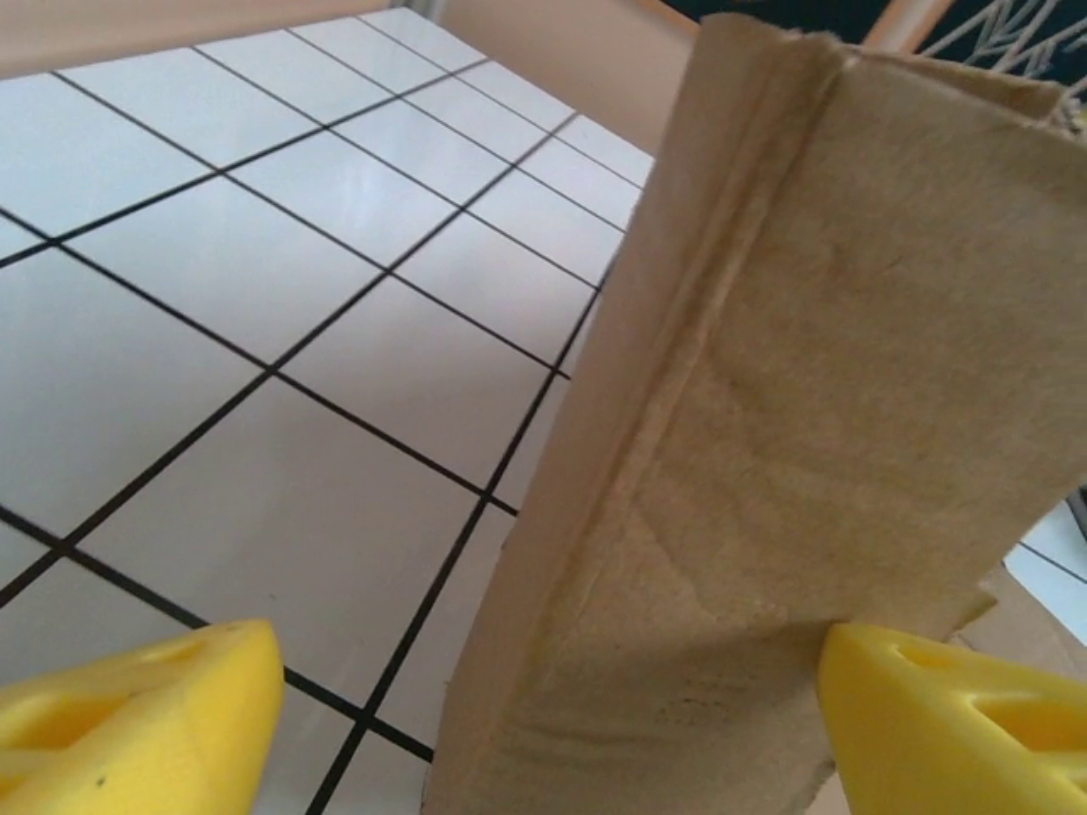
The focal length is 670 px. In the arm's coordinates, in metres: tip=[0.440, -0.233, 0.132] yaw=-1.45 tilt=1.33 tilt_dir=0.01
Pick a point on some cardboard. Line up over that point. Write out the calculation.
Cardboard: at (821, 415)
Where the gripper would land: (550, 655)
Offset right in the image ≈ 0.012 m
Offset up in the image ≈ 0.008 m
Image right, in the arm's axes = (cos(yaw), sin(yaw)) = (cos(-1.45), sin(-1.45)) = (0.121, -0.993)
Image up, in the arm's axes = (-sin(yaw), cos(yaw)) = (0.993, 0.121)
Move = offset right · image right + offset up · image up = 0.012 · (0.121, -0.993) + 0.008 · (0.993, 0.121) = (0.009, -0.011) m
Goal = tip + move = (0.440, -0.233) + (0.009, -0.011) = (0.449, -0.244) m
Distance to move = √(0.009² + (-0.011)²) = 0.014 m
Lined up before moving (within 0.02 m)? 0.014 < 0.02, so yes
